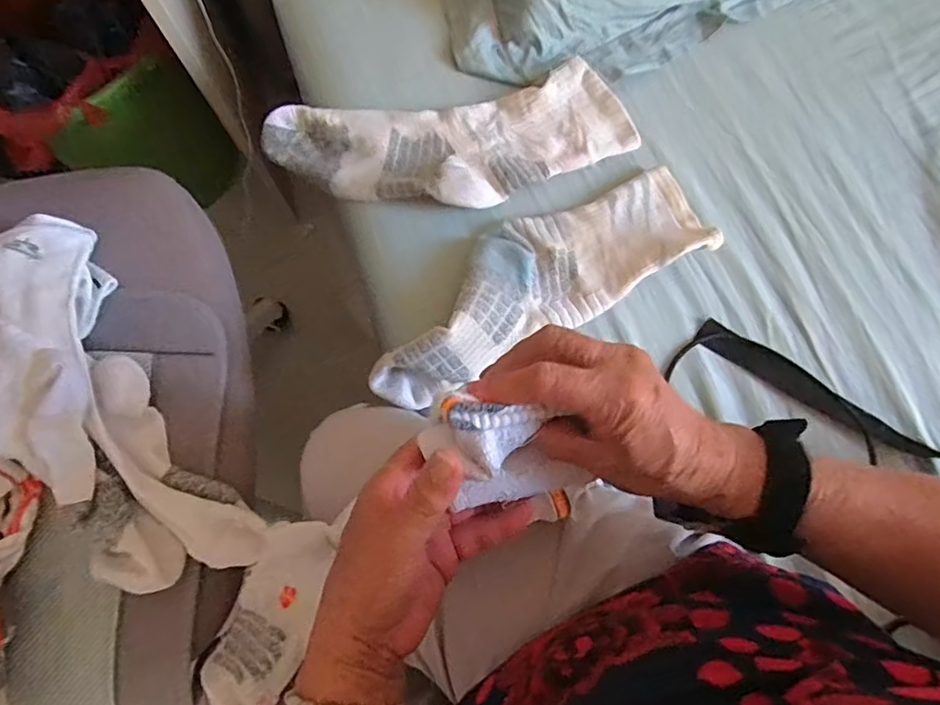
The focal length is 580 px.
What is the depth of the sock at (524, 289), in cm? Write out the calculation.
Endpoints: (370, 379), (690, 204)
Real span ≈ 32.2 cm
Span in pixels = √((690 − 370)² + (379 − 204)²) = 365 px
Depth = focal length × real span ÷ span in pixels = 580 × 32.2 ÷ 365 = 51.2 cm
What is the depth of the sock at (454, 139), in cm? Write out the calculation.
Endpoints: (272, 161), (622, 103)
Real span ≈ 34.3 cm
Span in pixels = √((622 − 272)² + (161 − 103)²) = 355 px
Depth = focal length × real span ÷ span in pixels = 580 × 34.3 ÷ 355 = 56.0 cm
